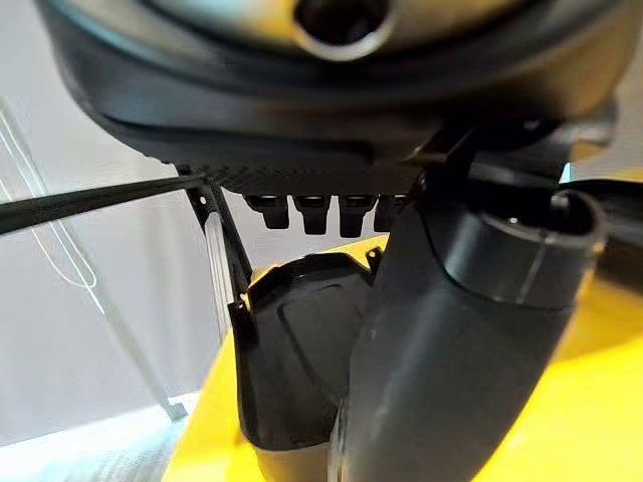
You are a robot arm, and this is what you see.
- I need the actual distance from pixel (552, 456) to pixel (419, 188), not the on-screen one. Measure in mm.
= 168
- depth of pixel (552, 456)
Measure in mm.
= 148
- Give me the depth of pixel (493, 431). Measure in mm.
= 65
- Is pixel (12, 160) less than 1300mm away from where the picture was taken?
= Yes
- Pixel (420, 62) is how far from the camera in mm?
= 43
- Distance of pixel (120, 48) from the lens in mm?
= 43
